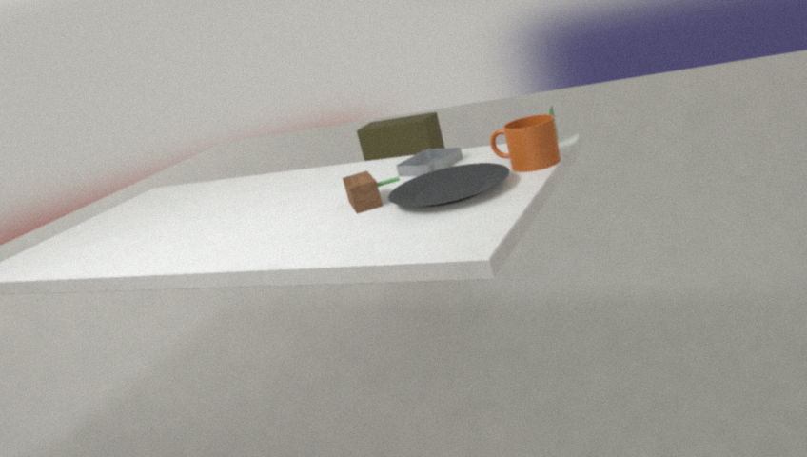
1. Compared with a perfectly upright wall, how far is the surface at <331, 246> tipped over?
90°
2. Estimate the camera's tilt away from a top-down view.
72°
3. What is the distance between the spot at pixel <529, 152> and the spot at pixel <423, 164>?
29 cm
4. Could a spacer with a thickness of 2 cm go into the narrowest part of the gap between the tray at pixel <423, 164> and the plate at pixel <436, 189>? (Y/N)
Y
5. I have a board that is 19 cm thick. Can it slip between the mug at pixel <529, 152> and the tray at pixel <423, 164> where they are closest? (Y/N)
N
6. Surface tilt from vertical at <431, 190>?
89°
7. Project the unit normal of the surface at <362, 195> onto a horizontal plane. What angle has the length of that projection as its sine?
90°
